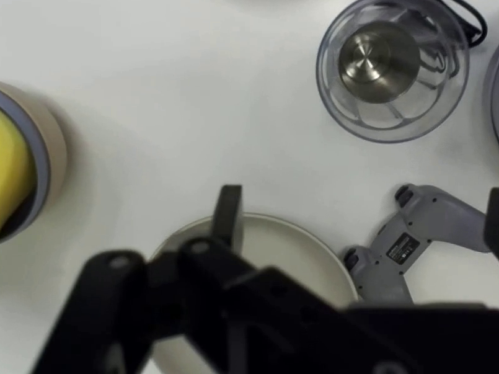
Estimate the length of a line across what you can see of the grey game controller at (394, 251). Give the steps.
Real size ≈ 12.9 cm
Endpoints: (353, 278), (468, 204)
Size in pixels = sqrt((468 - 353)^2 + (278 - 204)^2) = 137 px
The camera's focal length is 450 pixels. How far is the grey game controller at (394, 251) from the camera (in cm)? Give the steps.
Distance = focal length * real size / size in pixels = 450 * 12.9 / 137 = 42.4 cm
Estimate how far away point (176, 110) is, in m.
0.450
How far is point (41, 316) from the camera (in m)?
0.520
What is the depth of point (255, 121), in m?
0.446
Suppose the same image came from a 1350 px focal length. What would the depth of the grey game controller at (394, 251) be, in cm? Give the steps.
Distance = focal length * real size / size in pixels = 1350 * 12.9 / 137 = 127.1 cm
